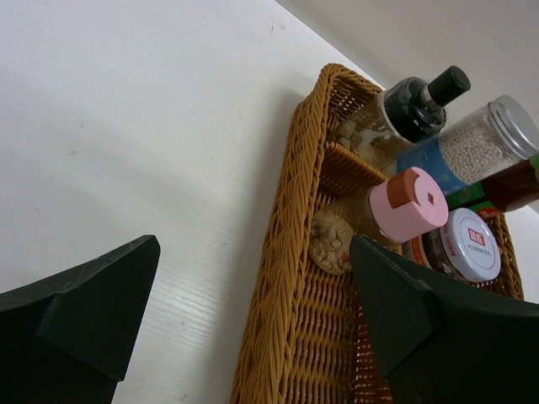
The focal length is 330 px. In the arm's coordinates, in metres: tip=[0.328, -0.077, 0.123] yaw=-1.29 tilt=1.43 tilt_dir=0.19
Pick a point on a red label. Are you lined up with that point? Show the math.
Red label: pixel (476, 236)
Going straight down, the gripper lands at: (175, 295)
Gap right in the image ≈ 0.212 m
Gap up in the image ≈ 0.051 m
Image right, in the arm's axes = (cos(yaw), sin(yaw)) = (cos(-1.29), sin(-1.29)) = (0.277, -0.961)
Image up, in the arm's axes = (-sin(yaw), cos(yaw)) = (0.961, 0.277)
Move = gap right * image right + gap up * image up = 0.212 * (0.277, -0.961) + 0.051 * (0.961, 0.277) = (0.108, -0.190) m
Goal = tip + move = (0.328, -0.077) + (0.108, -0.190) = (0.436, -0.267) m
Length of the move = sqrt(0.108^2 + (-0.190)^2) = 0.219 m
Lined up (within 0.02 m)? 0.219 >= 0.02, so no
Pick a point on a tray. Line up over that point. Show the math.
Tray: pixel (306, 353)
Going straight down, the gripper lands at: (175, 295)
Gap right in the image ≈ 0.105 m
Gap up in the image ≈ -0.033 m
Image right, in the arm's axes = (cos(yaw), sin(yaw)) = (cos(-1.29), sin(-1.29)) = (0.277, -0.961)
Image up, in the arm's axes = (-sin(yaw), cos(yaw)) = (0.961, 0.277)
Move = gap right * image right + gap up * image up = 0.105 * (0.277, -0.961) + (-0.033) * (0.961, 0.277) = (-0.003, -0.110) m
Goal = tip + move = (0.328, -0.077) + (-0.003, -0.110) = (0.325, -0.187) m
Length of the move = sqrt((-0.003)^2 + (-0.110)^2) = 0.110 m
Lined up already (within 0.02 m)? 0.110 >= 0.02, so no
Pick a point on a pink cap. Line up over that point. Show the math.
Pink cap: pixel (408, 205)
Going straight down, the gripper lands at: (175, 295)
Gap right in the image ≈ 0.114 m
Gap up in the image ≈ 0.048 m
Image right, in the arm's axes = (cos(yaw), sin(yaw)) = (cos(-1.29), sin(-1.29)) = (0.277, -0.961)
Image up, in the arm's axes = (-sin(yaw), cos(yaw)) = (0.961, 0.277)
Move = gap right * image right + gap up * image up = 0.114 * (0.277, -0.961) + 0.048 * (0.961, 0.277) = (0.078, -0.096) m
Goal = tip + move = (0.328, -0.077) + (0.078, -0.096) = (0.406, -0.173) m
Length of the move = sqrt(0.078^2 + (-0.096)^2) = 0.124 m
Lined up already (within 0.02 m)? 0.124 >= 0.02, so no
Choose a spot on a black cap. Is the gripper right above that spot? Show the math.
Black cap: pixel (451, 83)
Going straight down, the gripper lands at: (175, 295)
Gap right in the image ≈ 0.155 m
Gap up in the image ≈ 0.156 m
Image right, in the arm's axes = (cos(yaw), sin(yaw)) = (cos(-1.29), sin(-1.29)) = (0.277, -0.961)
Image up, in the arm's axes = (-sin(yaw), cos(yaw)) = (0.961, 0.277)
Move = gap right * image right + gap up * image up = 0.155 * (0.277, -0.961) + 0.156 * (0.961, 0.277) = (0.193, -0.106) m
Goal = tip + move = (0.328, -0.077) + (0.193, -0.106) = (0.521, -0.183) m
Length of the move = sqrt(0.193^2 + (-0.106)^2) = 0.220 m
Lined up (within 0.02 m)? 0.220 >= 0.02, so no
